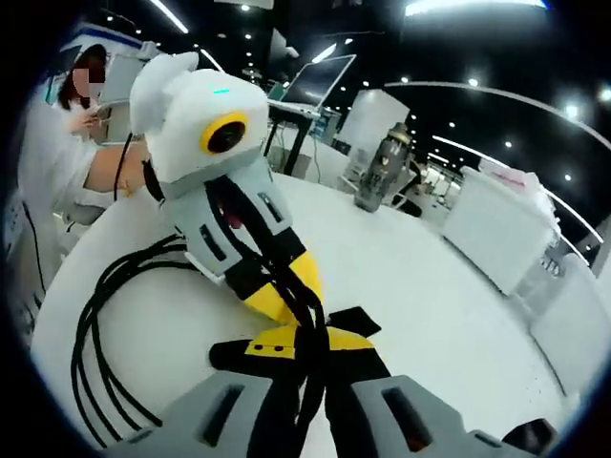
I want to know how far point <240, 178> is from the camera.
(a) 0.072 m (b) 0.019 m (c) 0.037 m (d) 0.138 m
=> (d) 0.138 m
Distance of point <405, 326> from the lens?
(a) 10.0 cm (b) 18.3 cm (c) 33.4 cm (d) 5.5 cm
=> (b) 18.3 cm
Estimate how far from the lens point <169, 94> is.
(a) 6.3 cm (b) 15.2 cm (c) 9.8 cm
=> (a) 6.3 cm
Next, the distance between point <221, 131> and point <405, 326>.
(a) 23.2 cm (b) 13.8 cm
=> (a) 23.2 cm
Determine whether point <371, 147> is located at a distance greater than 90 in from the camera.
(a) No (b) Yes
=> (b) Yes
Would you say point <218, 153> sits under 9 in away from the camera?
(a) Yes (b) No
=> (a) Yes
